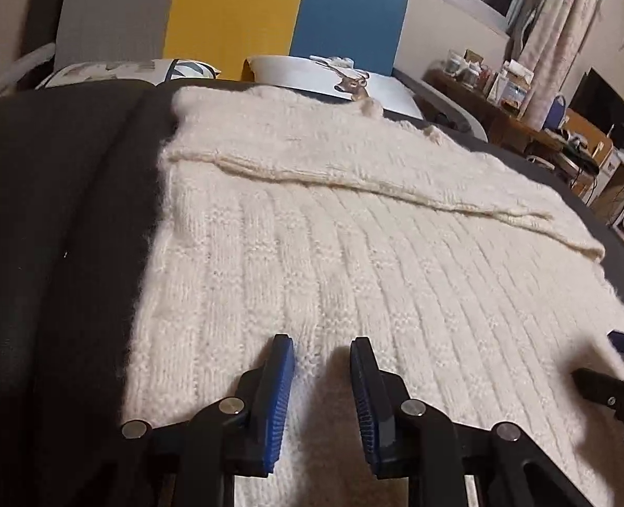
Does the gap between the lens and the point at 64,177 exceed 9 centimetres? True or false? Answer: true
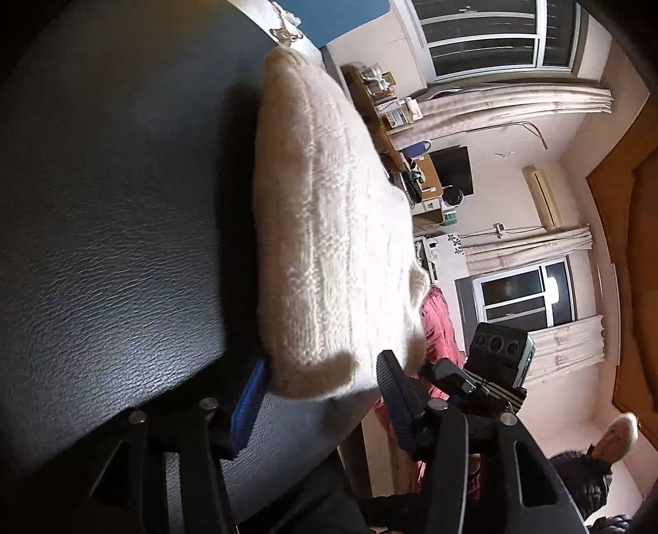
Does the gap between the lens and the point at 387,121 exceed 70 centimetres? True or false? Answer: true
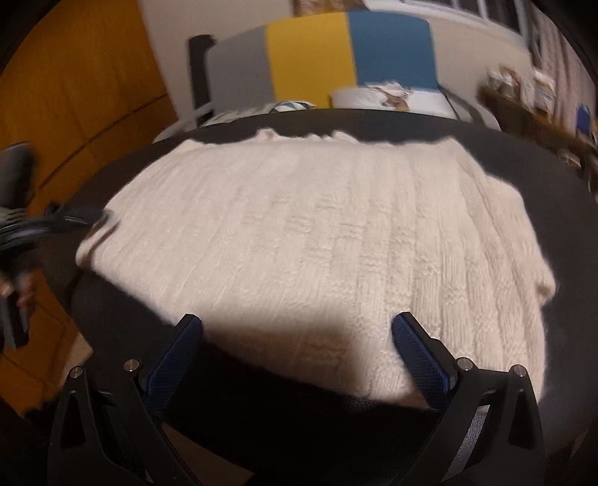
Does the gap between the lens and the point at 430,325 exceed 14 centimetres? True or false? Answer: false
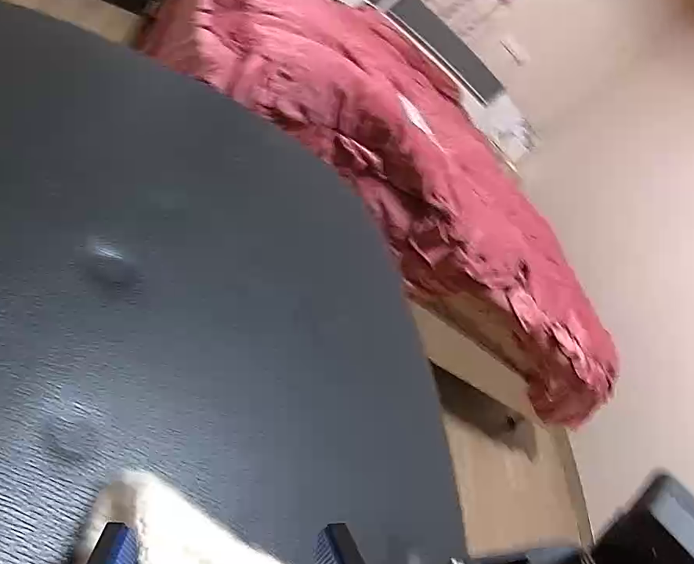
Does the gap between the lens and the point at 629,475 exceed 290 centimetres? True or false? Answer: false
